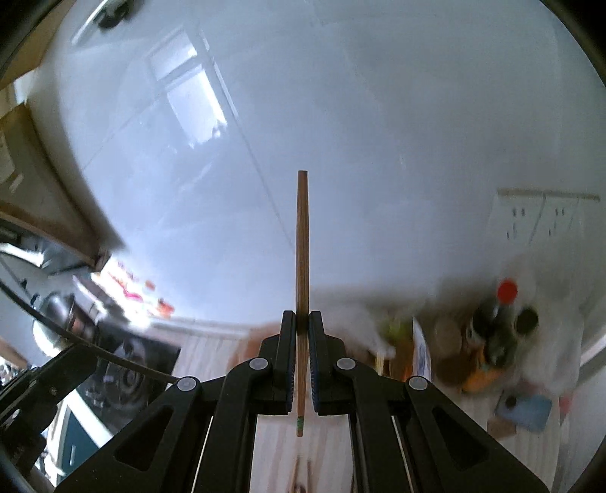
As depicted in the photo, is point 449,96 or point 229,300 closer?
point 449,96

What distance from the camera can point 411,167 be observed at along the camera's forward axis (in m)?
0.193

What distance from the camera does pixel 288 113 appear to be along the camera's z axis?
178 millimetres

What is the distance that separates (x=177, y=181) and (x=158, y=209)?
0.066 metres

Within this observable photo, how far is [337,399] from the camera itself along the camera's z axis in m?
0.067

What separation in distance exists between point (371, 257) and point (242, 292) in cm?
22.0

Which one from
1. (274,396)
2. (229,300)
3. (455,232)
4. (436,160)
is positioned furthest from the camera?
(229,300)

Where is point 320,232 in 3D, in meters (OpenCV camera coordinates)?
(0.017, -0.032, 0.269)

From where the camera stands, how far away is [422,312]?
0.342 m

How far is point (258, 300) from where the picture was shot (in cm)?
38.9

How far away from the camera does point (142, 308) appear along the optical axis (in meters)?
0.566

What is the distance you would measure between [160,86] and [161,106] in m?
0.024

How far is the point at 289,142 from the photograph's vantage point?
198mm

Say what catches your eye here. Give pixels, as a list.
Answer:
- light wooden chopstick [302, 247]
- blue phone [526, 413]
- green band [299, 421]

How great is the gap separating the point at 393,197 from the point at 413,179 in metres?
0.029

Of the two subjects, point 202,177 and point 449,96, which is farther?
point 202,177

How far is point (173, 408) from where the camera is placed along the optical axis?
2.14 inches

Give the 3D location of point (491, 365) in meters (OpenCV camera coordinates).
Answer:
(0.263, 0.149, 0.227)
